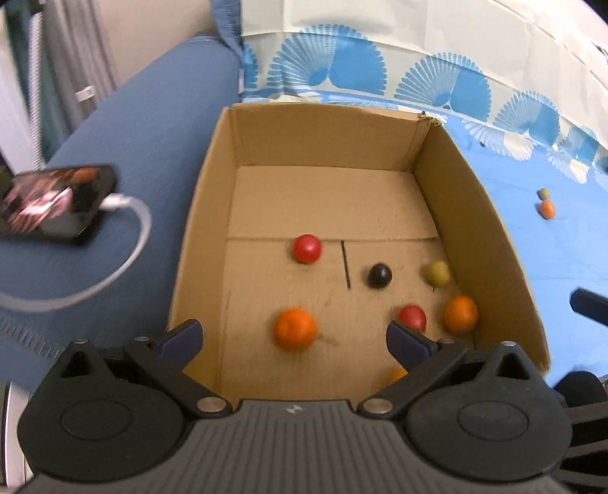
In camera coordinates, the cardboard box near x=478, y=212 has a depth of 0.254 m.
Along the optical axis, point x=497, y=201 lies beyond point x=69, y=146 by 0.194 m.
From the viewpoint of this photo, point x=131, y=280 is 0.188 m away.
